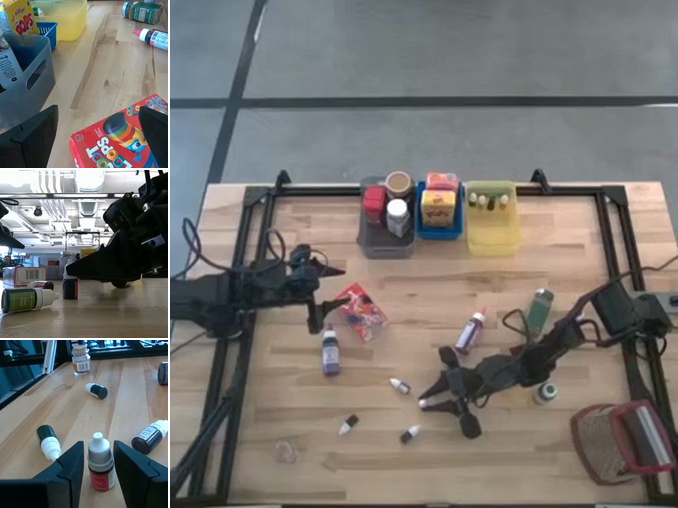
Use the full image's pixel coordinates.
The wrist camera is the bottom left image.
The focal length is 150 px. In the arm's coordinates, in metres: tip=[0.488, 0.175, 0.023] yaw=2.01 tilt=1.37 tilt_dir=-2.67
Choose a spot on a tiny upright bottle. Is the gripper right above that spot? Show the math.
Tiny upright bottle: pixel (100, 465)
Where the gripper would land: (106, 476)
Offset right in the picture ≈ -0.002 m
Offset up in the picture ≈ -0.013 m (measured in the arm's xy plane; from this camera angle, the point appears above the landing spot)
Picture right, in the arm's axes = (cos(yaw), sin(yaw)) = (cos(2.01), sin(2.01)) = (-0.425, 0.905)
Picture up, in the arm's axes = (-sin(yaw), cos(yaw)) = (-0.905, -0.425)
Move = offset right * picture right + offset up * picture up = -0.002 * (-0.425, 0.905) + (-0.013) * (-0.905, -0.425) = (0.013, 0.004) m
Target = tip + move = (0.488, 0.175) + (0.013, 0.004) = (0.501, 0.179) m
Length of the move = sqrt(0.013^2 + 0.004^2) = 0.014 m
Lined up (within 0.02 m)? 0.014 < 0.02, so yes
